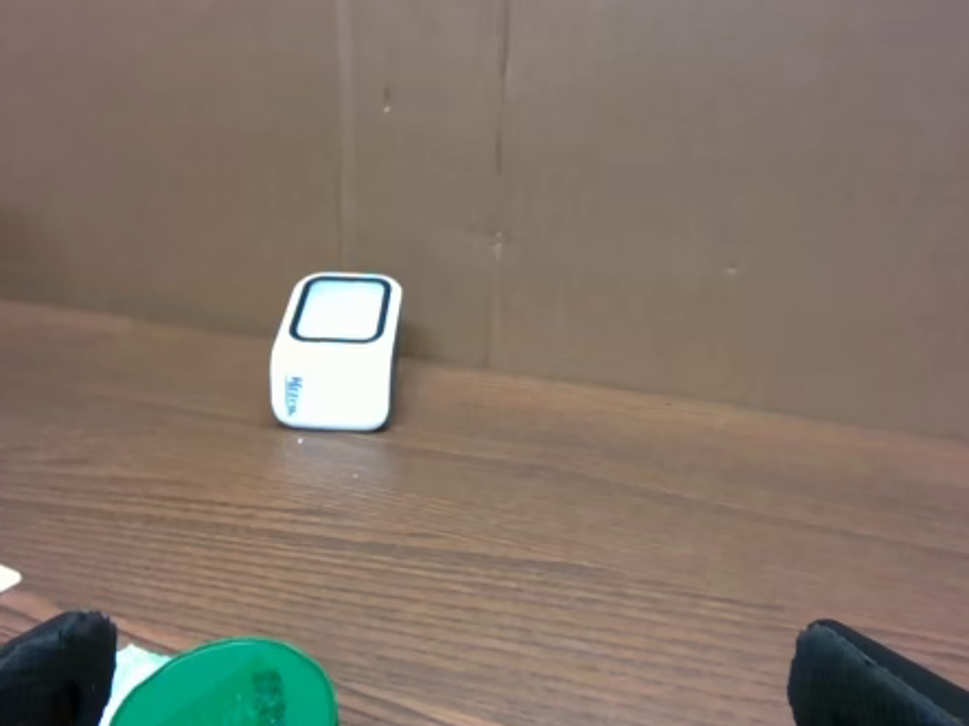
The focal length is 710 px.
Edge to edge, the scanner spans 9.2cm.
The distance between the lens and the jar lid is 20.8cm.
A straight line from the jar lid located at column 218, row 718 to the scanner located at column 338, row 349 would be 34.1cm long.
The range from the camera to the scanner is 52.4cm.
